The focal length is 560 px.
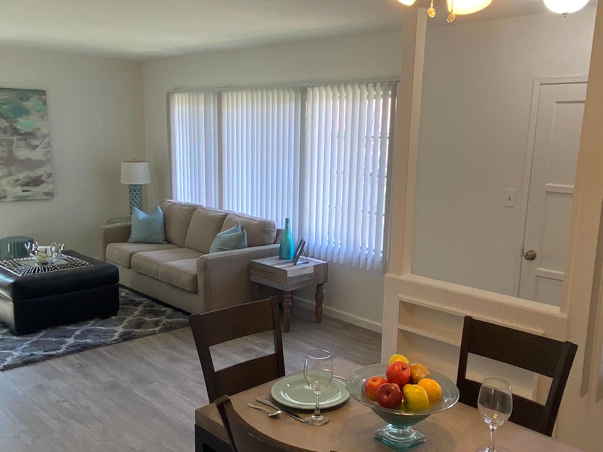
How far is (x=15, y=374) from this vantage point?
12.7 feet

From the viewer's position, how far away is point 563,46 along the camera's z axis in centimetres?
357

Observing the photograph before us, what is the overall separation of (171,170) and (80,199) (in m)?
1.16

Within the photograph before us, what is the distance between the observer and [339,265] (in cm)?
516

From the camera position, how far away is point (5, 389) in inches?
144

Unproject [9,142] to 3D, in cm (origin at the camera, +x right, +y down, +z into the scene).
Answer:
(-323, -92, 633)

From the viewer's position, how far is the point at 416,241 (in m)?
4.57

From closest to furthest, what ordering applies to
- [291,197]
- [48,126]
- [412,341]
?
[412,341] < [291,197] < [48,126]

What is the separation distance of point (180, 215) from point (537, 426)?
16.0ft

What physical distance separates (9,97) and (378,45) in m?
4.15

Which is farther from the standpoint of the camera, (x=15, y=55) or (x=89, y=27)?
(x=15, y=55)

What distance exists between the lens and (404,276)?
10.1ft

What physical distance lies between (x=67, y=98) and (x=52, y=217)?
142cm

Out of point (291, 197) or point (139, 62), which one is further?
point (139, 62)

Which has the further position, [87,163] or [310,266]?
[87,163]

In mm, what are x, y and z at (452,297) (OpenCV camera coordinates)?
(775, 366, 2821)

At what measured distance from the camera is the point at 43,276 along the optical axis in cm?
467

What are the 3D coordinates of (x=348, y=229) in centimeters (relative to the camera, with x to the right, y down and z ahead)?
(43, 3, 501)

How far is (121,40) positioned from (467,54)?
3.28 meters

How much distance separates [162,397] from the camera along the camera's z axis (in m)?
3.58

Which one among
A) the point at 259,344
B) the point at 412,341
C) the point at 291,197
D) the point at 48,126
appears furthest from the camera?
the point at 48,126

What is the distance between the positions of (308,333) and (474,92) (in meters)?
2.36

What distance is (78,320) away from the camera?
4925mm
